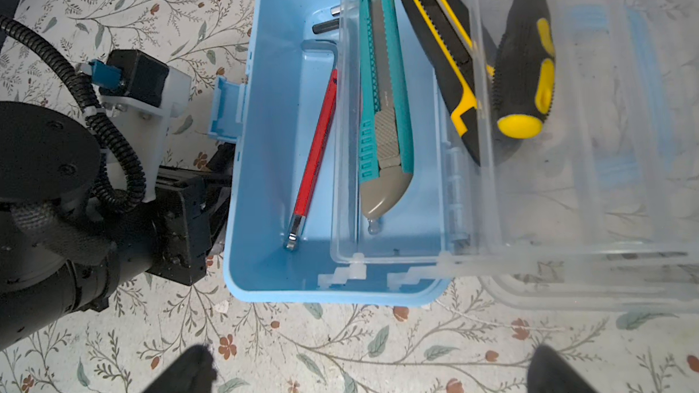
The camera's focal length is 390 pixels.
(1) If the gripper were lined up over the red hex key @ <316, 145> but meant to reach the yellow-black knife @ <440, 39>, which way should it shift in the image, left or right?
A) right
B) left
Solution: A
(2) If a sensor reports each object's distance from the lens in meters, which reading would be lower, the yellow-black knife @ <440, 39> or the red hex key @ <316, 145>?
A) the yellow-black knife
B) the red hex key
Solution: A
